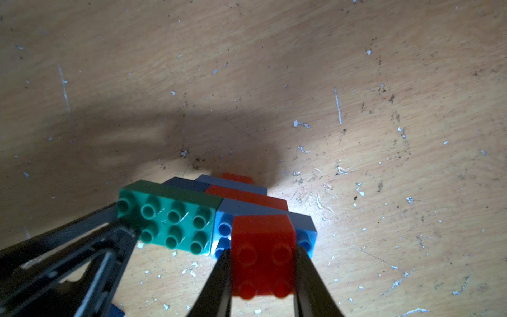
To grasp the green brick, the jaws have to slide left.
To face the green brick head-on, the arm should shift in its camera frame up.
